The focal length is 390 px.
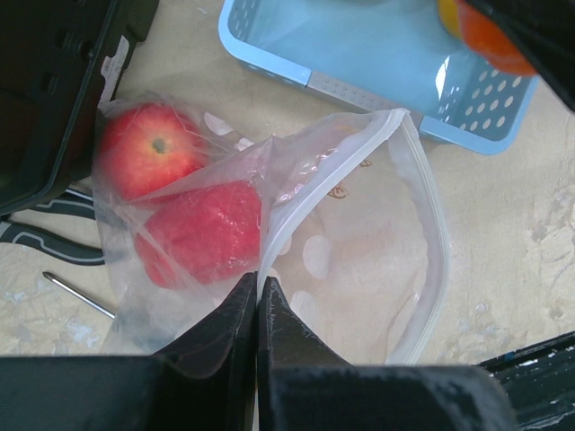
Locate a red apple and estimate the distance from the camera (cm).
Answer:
[151, 148], 25.3 cm

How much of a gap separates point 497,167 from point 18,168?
1.197 feet

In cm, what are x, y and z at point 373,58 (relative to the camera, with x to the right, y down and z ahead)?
(7.2, -13.3, 32.9)

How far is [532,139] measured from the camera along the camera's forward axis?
35.1cm

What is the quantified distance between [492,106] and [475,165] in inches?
2.83

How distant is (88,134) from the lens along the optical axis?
254mm

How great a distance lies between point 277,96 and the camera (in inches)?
12.96

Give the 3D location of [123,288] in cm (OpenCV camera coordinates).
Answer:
(-13.6, 6.1, 31.7)

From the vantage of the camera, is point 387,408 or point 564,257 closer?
point 387,408

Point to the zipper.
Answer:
(429,186)

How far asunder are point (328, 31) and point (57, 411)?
1.126 ft

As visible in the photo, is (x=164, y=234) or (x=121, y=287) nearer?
(x=164, y=234)

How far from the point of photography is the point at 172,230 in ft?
0.842

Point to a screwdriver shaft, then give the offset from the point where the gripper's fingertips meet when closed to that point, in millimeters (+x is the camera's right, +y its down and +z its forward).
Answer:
[79, 294], offset (-171, 44, 183)

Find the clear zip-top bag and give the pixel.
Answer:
[362,242]

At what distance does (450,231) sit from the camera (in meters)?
0.355

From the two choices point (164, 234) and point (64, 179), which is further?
point (164, 234)

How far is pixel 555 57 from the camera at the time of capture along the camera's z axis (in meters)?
0.130

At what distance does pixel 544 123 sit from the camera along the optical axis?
13.81 inches

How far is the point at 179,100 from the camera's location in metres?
0.322

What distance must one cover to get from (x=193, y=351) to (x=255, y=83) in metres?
0.287
